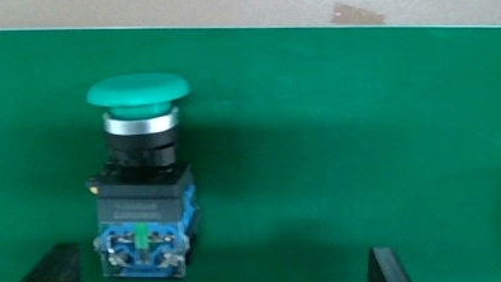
Suppose a half-photo thumbnail must include the green-capped button near (135, 97). Which half, right or left, should it show?
Left

Left or right: which direction should I push the green-capped button near (135, 97) to widen its gap from the photo's centre line?
Left

